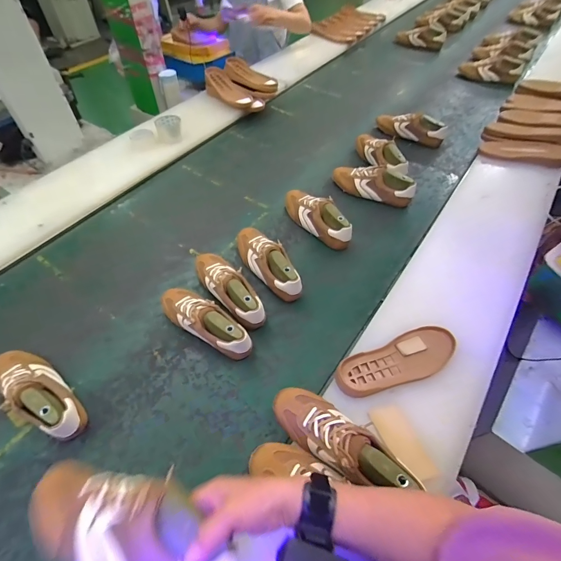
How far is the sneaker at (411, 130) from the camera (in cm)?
123.5
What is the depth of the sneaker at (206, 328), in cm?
73.7
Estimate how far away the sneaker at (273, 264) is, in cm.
83.4
